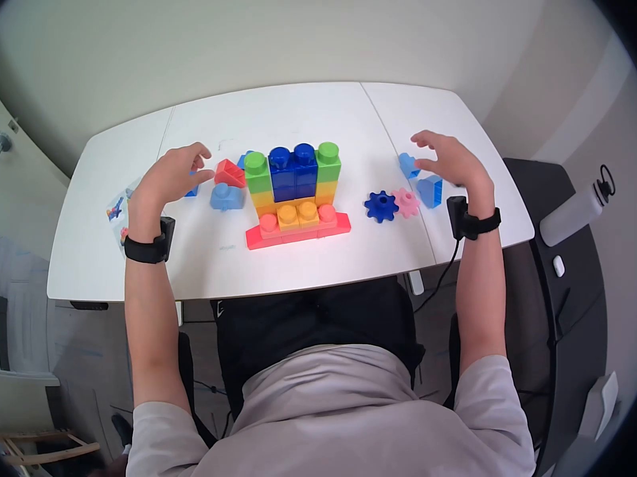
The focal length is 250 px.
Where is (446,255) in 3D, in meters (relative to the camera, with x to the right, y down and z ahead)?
(0.273, 0.038, 0.469)

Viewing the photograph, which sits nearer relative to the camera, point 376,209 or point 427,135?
point 427,135

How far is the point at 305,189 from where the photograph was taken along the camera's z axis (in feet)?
1.167

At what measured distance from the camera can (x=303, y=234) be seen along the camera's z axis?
1.415 ft

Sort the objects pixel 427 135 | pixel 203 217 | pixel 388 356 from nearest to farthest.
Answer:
1. pixel 427 135
2. pixel 388 356
3. pixel 203 217

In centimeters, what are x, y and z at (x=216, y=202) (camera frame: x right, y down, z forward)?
(-19.7, -6.9, 44.1)

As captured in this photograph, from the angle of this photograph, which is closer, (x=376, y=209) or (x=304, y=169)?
(x=304, y=169)

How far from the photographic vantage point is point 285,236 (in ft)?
1.389

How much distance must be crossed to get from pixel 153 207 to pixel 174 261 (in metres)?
0.190

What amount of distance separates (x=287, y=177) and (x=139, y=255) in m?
0.233

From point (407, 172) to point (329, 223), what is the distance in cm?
25.1

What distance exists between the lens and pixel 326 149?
30.1 centimetres

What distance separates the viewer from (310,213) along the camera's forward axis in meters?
0.378

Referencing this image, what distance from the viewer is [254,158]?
288 mm

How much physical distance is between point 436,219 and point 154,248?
52.6cm

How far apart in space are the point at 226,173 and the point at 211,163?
11.7 cm

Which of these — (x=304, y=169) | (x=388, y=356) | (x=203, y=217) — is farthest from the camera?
(x=203, y=217)

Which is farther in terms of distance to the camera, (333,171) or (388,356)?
(388,356)

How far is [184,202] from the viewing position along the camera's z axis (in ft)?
1.545

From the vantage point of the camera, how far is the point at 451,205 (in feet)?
1.191

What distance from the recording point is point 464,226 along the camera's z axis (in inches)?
13.04

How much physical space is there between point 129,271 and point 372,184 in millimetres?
479

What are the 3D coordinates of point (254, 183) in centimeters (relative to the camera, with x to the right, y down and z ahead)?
(-8.7, -7.5, 31.9)
